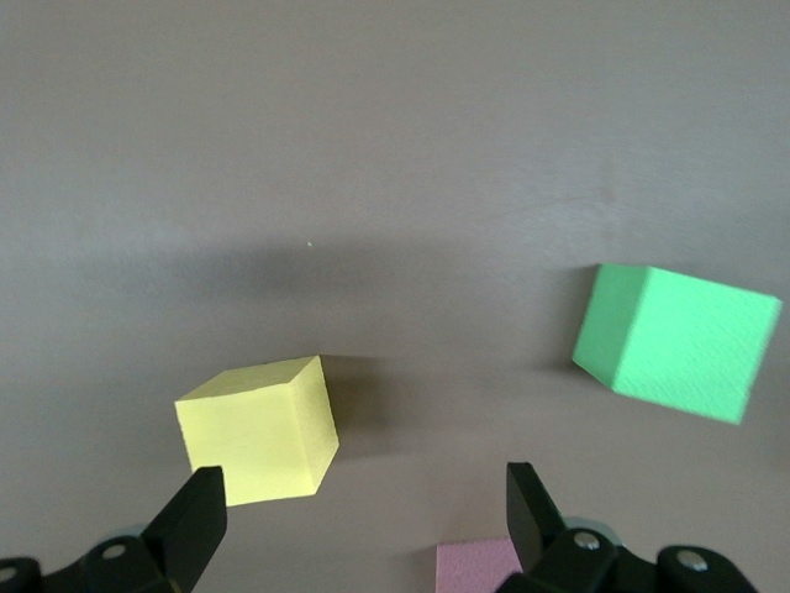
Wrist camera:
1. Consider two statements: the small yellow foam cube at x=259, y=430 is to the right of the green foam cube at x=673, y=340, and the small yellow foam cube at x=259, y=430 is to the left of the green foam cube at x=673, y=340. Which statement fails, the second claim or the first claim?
the first claim
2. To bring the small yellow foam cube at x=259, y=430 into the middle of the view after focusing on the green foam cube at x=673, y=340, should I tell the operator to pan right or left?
left
